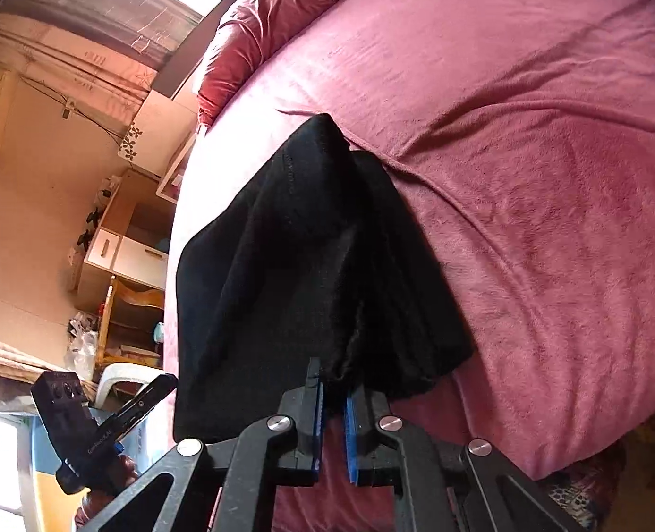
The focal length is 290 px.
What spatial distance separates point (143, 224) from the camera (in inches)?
82.04

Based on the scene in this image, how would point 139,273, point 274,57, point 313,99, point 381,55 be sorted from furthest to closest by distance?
point 139,273 → point 274,57 → point 313,99 → point 381,55

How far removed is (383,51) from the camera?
0.322m

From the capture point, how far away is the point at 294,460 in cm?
6.4

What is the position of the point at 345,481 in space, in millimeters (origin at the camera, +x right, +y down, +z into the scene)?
(12, 150, 161)

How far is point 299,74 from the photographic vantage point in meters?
0.500

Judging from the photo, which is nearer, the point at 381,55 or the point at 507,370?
the point at 507,370

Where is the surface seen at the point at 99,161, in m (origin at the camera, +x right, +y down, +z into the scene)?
(-1.744, -0.846, 1.609)

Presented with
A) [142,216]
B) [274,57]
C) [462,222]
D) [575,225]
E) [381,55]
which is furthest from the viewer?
[142,216]

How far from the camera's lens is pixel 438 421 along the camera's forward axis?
0.144m

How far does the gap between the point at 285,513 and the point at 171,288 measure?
0.523 m

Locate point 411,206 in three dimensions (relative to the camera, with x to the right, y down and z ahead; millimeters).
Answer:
(64, -46, 213)

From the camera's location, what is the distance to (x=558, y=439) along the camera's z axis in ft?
0.305

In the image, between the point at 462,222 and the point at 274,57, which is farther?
the point at 274,57

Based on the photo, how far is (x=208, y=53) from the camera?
35.00 inches

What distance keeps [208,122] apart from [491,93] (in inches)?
42.47

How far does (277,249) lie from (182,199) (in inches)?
30.48

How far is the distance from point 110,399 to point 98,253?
0.787 m

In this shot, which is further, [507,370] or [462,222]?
[462,222]

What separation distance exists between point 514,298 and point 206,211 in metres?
0.536

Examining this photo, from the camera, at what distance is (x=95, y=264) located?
1.197 metres

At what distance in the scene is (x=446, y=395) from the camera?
14.8 centimetres

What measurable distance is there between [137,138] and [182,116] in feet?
1.157
